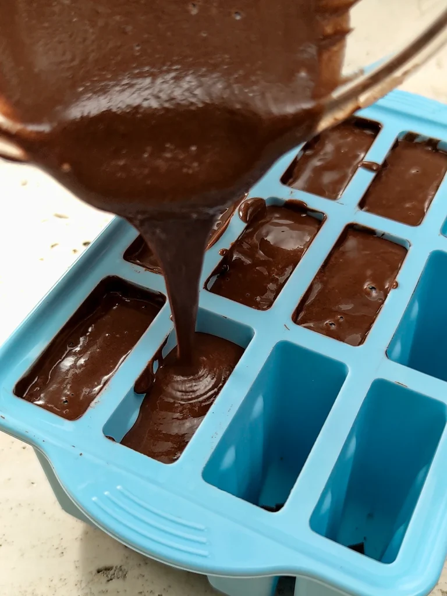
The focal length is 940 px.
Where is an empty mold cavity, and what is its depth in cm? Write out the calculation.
Position in the image: (276, 426)
Opposite edges: (237, 495), (318, 353)
Apparent size = √((318 - 237)² + (495 - 353)²) = 163 px
Actual size ≈ 6.4 cm
Depth = focal length · actual size / apparent size = 940 · 6.4 / 163 = 36.9 cm
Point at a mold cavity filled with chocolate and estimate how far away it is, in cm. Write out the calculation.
Position in the image: (89, 348)
Opposite edges: (39, 404), (141, 289)
Apparent size = √((141 - 39)² + (404 - 289)²) = 154 px
Actual size ≈ 5.8 cm
Depth = focal length · actual size / apparent size = 940 · 5.8 / 154 = 35.4 cm
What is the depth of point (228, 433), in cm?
33.4
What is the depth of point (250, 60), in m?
0.29
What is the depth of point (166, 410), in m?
0.35
